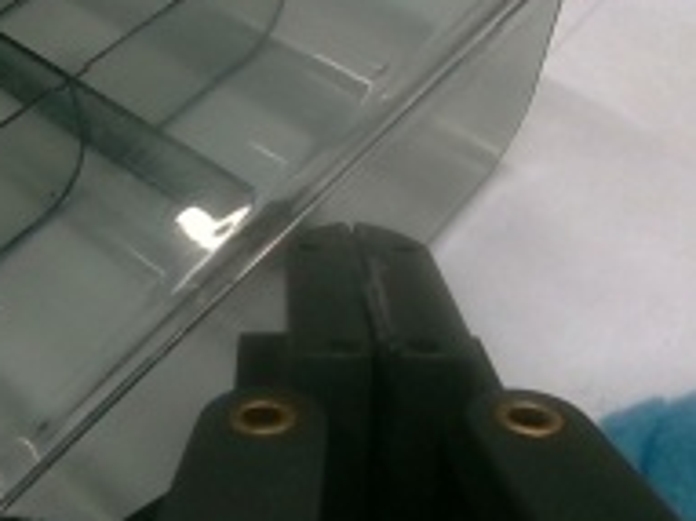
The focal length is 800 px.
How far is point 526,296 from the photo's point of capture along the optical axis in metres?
0.143

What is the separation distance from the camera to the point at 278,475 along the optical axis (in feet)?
0.211

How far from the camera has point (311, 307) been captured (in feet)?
0.288

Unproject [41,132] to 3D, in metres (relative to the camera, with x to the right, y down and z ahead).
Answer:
(-0.069, -0.029, 0.174)

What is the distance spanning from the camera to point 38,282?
14.7 cm

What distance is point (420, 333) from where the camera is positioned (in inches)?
3.26

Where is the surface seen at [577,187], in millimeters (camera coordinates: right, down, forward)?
(45, -14, 160)

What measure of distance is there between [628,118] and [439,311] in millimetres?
104

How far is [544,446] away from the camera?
0.227 feet

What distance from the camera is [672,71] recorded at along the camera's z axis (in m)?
0.182

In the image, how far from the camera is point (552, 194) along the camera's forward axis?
0.158 m

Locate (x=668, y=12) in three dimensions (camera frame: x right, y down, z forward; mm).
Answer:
(75, -59, 194)

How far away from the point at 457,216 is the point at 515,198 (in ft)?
0.043

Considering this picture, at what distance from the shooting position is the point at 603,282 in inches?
5.75
